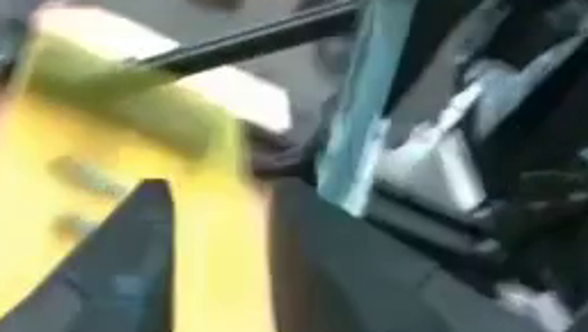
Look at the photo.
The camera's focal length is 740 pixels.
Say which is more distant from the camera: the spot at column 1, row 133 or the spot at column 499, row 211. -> spot at column 499, row 211
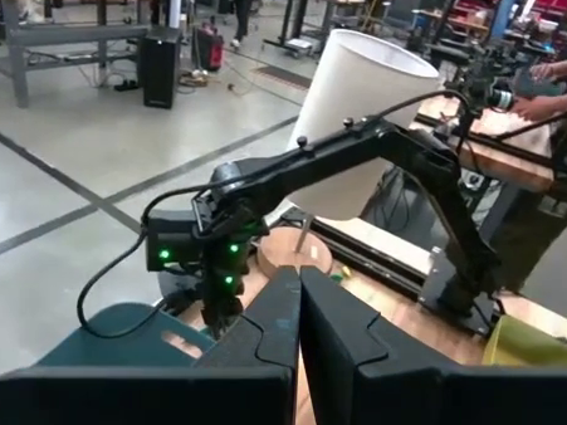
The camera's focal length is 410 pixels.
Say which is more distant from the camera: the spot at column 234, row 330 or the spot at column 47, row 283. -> spot at column 47, row 283
